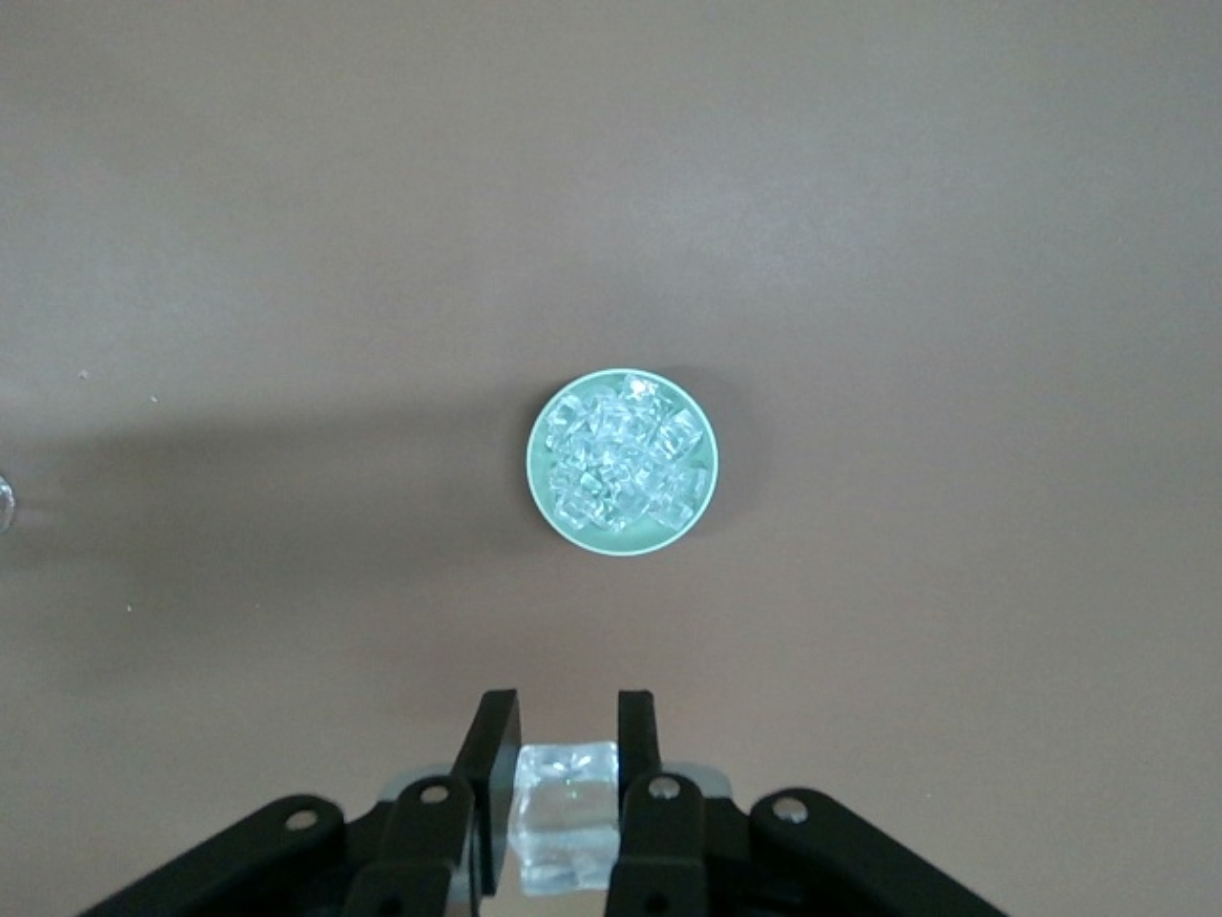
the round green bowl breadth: 13.4 centimeters
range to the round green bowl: 54.0 centimeters
